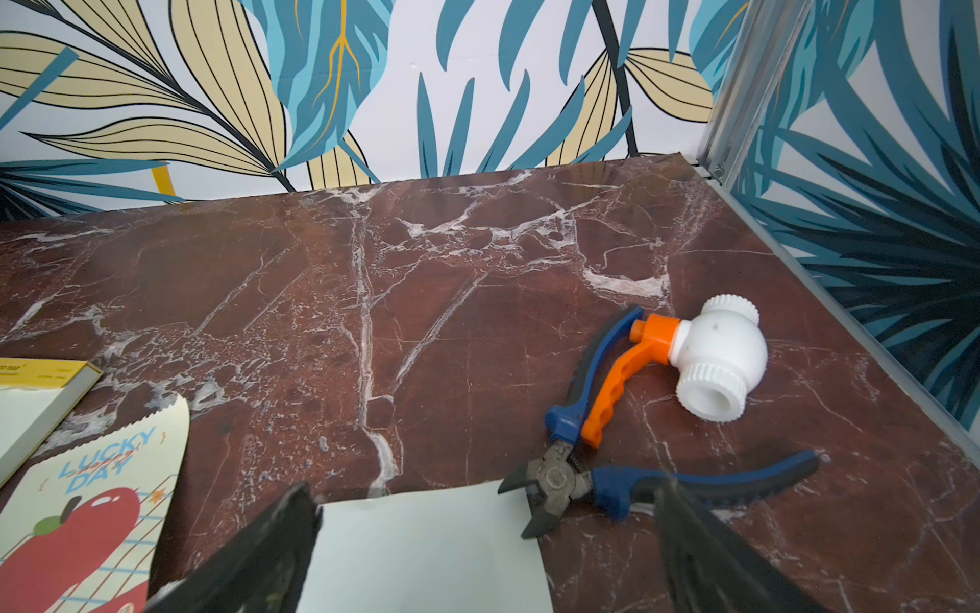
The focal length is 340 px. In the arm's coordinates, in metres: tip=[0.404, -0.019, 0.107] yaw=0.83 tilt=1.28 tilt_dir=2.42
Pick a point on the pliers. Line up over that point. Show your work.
Pliers: pixel (614, 486)
Going straight down, the gripper lands at: (495, 572)
Error right in the image ≈ 0.056 m
Error up in the image ≈ 0.026 m
Image right, in the arm's axes = (cos(yaw), sin(yaw)) = (cos(0.83), sin(0.83)) = (0.675, 0.738)
Image up, in the arm's axes = (-sin(yaw), cos(yaw)) = (-0.738, 0.675)
Move = error right × image right + error up × image up = 0.056 × (0.675, 0.738) + 0.026 × (-0.738, 0.675) = (0.019, 0.059) m
Target = tip + move = (0.404, -0.019) + (0.019, 0.059) = (0.423, 0.040) m
Distance to move = √(0.019² + 0.059²) = 0.062 m
Lined up already (within 0.02 m)? 0.062 ≥ 0.02, so no
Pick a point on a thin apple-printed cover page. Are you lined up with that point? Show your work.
Thin apple-printed cover page: pixel (83, 514)
Going straight down, the gripper lands at: (495, 572)
Error right in the image ≈ -0.220 m
Error up in the image ≈ 0.025 m
Image right, in the arm's axes = (cos(yaw), sin(yaw)) = (cos(0.83), sin(0.83)) = (0.675, 0.738)
Image up, in the arm's axes = (-sin(yaw), cos(yaw)) = (-0.738, 0.675)
Move = error right × image right + error up × image up = -0.220 × (0.675, 0.738) + 0.025 × (-0.738, 0.675) = (-0.167, -0.145) m
Target = tip + move = (0.404, -0.019) + (-0.167, -0.145) = (0.237, -0.164) m
Distance to move = √((-0.167)² + (-0.145)²) = 0.221 m
Lined up (within 0.02 m)? 0.221 ≥ 0.02, so no
